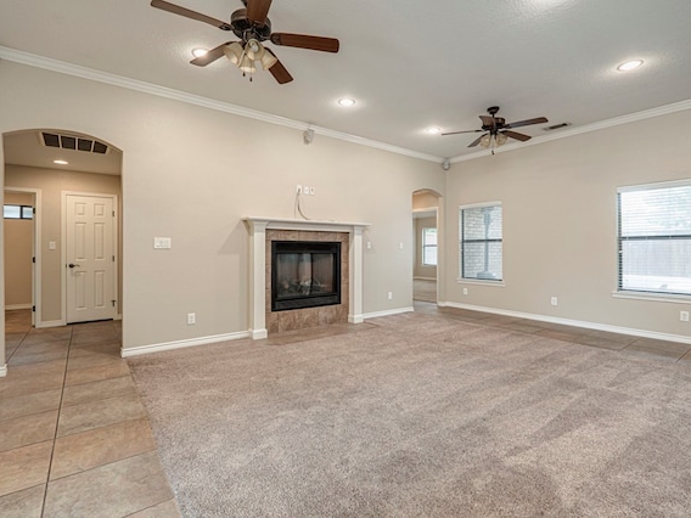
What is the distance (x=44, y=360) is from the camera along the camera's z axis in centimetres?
377

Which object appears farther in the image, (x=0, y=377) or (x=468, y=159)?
(x=468, y=159)

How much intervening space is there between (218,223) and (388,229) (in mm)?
3003

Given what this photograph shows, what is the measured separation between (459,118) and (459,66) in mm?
1505

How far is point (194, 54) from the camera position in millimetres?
3373

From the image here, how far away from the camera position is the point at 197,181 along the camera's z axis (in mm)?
4292

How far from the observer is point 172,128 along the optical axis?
4.14m

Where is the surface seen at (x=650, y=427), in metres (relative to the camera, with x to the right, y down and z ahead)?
(2.03, 1.12, 2.34)

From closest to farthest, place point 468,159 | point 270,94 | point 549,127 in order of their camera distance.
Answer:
point 270,94, point 549,127, point 468,159

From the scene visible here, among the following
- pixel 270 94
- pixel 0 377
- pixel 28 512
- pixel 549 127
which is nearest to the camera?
pixel 28 512

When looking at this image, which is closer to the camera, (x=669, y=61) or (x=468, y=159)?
(x=669, y=61)

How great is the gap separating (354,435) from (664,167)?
5273 mm

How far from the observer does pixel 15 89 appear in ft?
10.8

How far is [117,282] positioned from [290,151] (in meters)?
3.90

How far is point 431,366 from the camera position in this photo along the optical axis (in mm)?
3524

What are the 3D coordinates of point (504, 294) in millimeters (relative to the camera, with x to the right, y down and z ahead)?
(2871, 650, 6365)

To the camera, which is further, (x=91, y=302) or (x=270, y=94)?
(x=91, y=302)

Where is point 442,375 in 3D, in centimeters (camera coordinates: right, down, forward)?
(90, 108, 328)

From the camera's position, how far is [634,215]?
4.91 m

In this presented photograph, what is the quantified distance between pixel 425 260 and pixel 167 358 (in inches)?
409

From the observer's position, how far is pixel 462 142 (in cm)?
609

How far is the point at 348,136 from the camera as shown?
5.73 m

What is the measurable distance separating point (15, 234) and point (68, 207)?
215 centimetres
